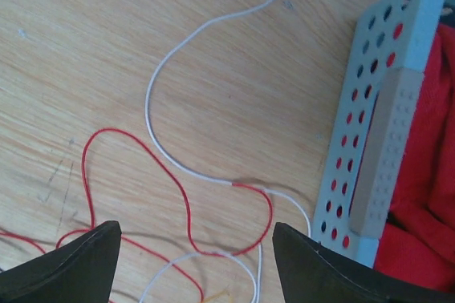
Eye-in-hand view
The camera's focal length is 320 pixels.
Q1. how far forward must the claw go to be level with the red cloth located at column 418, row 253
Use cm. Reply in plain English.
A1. 0.9 cm ahead.

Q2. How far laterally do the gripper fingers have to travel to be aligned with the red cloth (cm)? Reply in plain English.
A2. 13.2 cm to the right.

